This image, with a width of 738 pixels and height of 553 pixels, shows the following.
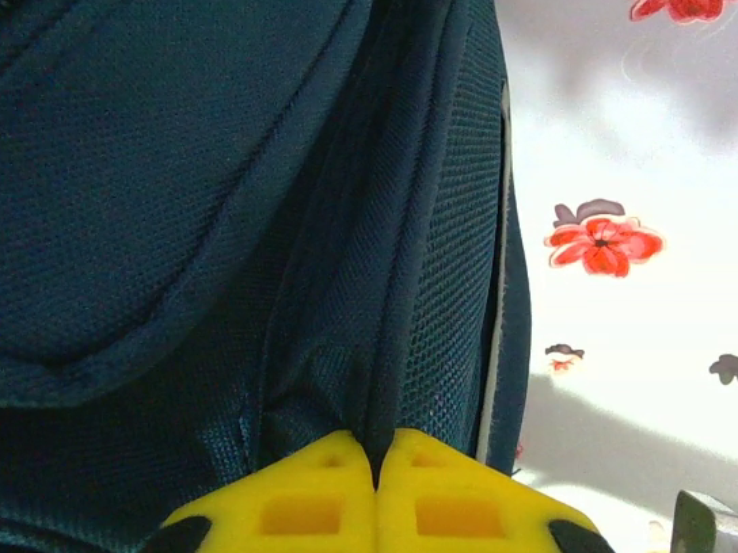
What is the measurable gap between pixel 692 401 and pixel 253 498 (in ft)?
1.98

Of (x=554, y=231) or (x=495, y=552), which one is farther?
(x=554, y=231)

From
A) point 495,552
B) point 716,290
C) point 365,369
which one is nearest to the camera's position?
point 495,552

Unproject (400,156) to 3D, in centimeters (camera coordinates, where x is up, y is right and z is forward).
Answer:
(2.2, 0.6, 9.7)

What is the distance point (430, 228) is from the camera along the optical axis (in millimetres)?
95

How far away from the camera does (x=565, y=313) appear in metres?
0.60

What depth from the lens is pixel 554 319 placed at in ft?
1.98

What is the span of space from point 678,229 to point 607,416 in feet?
0.70

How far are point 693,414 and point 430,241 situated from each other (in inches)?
22.77

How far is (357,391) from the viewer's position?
86mm

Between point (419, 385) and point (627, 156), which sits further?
point (627, 156)

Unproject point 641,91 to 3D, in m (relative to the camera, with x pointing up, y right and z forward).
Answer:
(0.195, 0.286, 0.551)

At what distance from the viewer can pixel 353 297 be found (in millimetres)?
92

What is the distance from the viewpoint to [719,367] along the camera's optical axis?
1.761 feet

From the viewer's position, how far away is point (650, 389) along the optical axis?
0.57 m

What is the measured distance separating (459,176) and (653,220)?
0.53 meters

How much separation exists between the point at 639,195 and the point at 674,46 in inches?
6.09

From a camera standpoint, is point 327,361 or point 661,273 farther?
point 661,273

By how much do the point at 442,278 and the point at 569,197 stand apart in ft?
1.78

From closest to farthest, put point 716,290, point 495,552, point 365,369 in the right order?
point 495,552, point 365,369, point 716,290

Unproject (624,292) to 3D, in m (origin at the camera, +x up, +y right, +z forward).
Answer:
(-0.017, 0.275, 0.571)

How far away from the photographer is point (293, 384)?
98 mm

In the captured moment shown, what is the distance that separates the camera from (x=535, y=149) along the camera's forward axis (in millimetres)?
602
